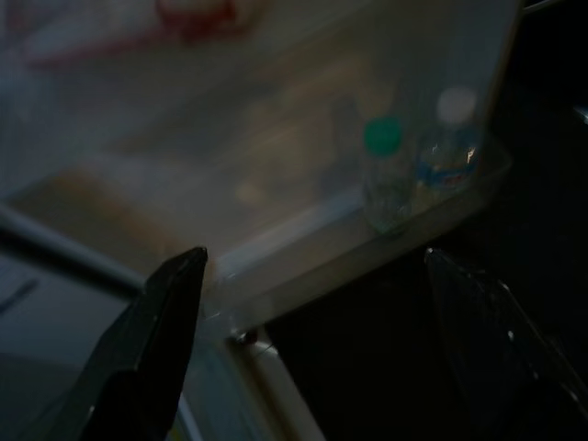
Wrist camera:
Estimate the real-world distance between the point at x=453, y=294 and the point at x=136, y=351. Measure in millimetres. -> 74 millimetres
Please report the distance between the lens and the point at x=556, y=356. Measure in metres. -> 0.067 metres
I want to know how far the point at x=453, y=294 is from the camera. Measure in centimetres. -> 9.5 centimetres
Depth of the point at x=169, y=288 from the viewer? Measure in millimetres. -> 83 millimetres
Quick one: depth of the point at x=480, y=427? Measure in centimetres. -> 8.1 centimetres
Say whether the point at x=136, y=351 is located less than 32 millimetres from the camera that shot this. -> nope
